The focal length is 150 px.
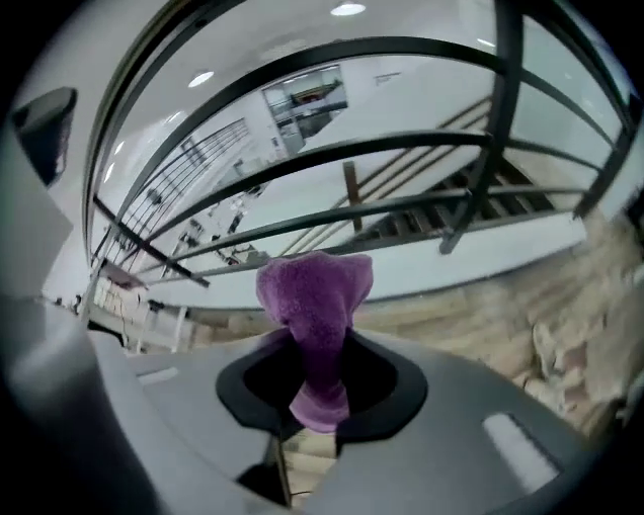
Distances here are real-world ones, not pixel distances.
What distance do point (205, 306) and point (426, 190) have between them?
2.67 m

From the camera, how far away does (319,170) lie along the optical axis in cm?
175.0

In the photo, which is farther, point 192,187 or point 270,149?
point 270,149

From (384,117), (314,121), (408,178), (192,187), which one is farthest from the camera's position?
(314,121)

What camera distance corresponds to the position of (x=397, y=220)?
2036 millimetres

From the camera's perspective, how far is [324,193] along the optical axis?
202.3cm

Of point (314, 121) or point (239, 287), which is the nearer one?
point (239, 287)

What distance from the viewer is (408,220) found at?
1966 millimetres

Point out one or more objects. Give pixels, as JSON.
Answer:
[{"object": "purple cloth", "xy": [313, 296]}]

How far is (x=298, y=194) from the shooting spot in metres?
2.07

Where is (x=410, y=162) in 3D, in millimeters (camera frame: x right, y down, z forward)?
(1047, -1125, 1464)

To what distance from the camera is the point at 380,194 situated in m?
1.90

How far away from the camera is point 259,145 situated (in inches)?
242.23

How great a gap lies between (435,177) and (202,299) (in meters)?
2.73

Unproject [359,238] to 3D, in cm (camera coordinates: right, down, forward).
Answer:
(64.7, -32.7, 253.4)

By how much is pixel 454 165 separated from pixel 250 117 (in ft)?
26.53

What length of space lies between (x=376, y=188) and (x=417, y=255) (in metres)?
1.49

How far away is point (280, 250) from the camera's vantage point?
3.17 m
